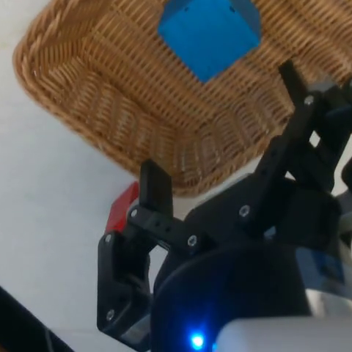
- Is the blue cube at (209, 31) farther from the camera than the spot at pixel (174, 81), or is it the other way around?
(A) the blue cube at (209, 31) (B) the spot at pixel (174, 81)
- B
- Is the basket at (106, 103) farther from the camera than the spot at pixel (58, 212), or is it the other way around?
(A) the basket at (106, 103) (B) the spot at pixel (58, 212)
- B
- Is the spot at pixel (106, 161) farther from the camera than the spot at pixel (60, 267), or is it the other way around?
(A) the spot at pixel (106, 161) (B) the spot at pixel (60, 267)
- B
- Is the spot at pixel (211, 15) farther from the camera than the spot at pixel (212, 120), or is it the other way around?
(A) the spot at pixel (212, 120) (B) the spot at pixel (211, 15)
- A
